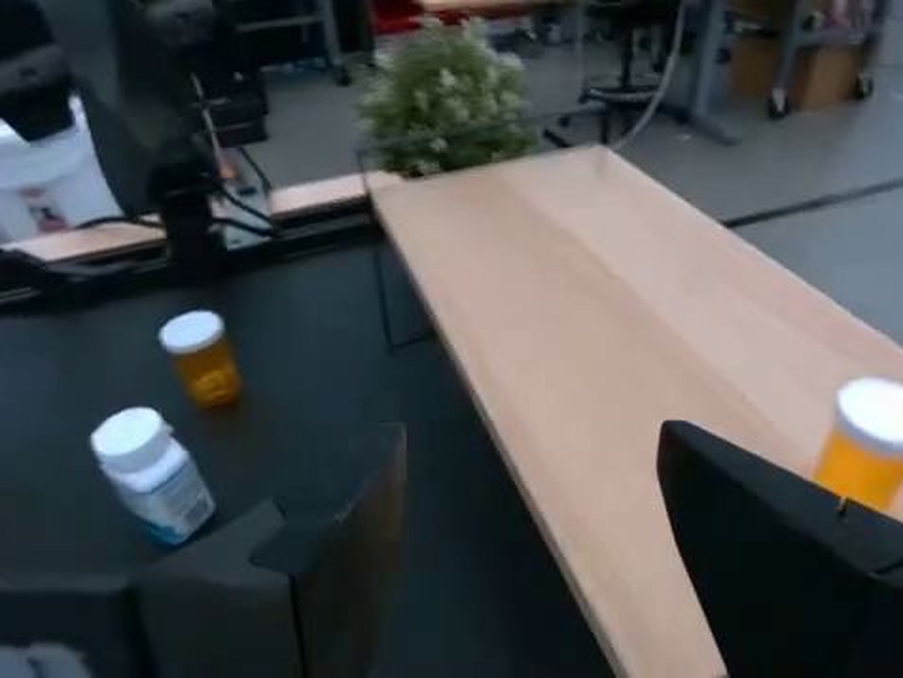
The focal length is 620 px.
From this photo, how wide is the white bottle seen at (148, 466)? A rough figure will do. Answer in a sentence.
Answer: In reality, the white bottle seen at (148, 466) is 5 centimeters wide.
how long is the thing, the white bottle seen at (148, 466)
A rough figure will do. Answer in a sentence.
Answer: The longest measurement of the white bottle seen at (148, 466) is around 9 centimeters.
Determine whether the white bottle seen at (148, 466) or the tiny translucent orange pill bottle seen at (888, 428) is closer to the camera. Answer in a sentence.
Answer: Of the white bottle seen at (148, 466) and the tiny translucent orange pill bottle seen at (888, 428), the camera is closer to the tiny translucent orange pill bottle.
